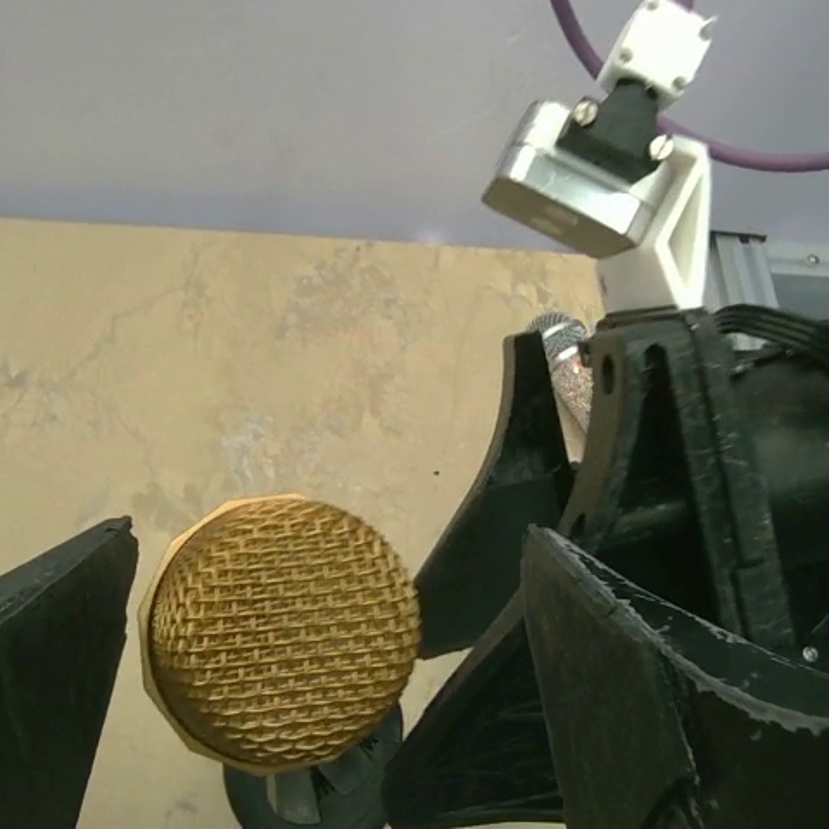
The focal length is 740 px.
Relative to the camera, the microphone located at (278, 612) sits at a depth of 12.1 cm.
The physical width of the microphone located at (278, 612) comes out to 4.6 cm.
